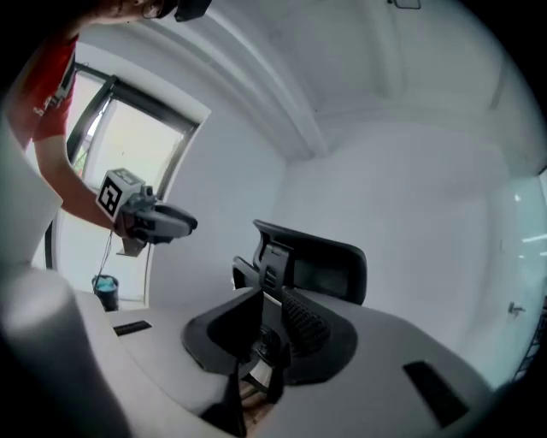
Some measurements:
> Tell me how far into the scene the spot at 239,245 sits, measured from the camera.
119.2 cm.
> In this image, which is closer: the spot at 280,128 or the spot at 178,198?
The spot at 178,198.
> Tell me the distance from the viewpoint to the spot at 294,167.
151.7 cm.
> distance from camera to the spot at 307,192?
132.3 cm.
> How far off is the spot at 332,159 from whoever took this picture?
125.5 cm.
> Estimate depth: the spot at 350,144.
116.9 cm.
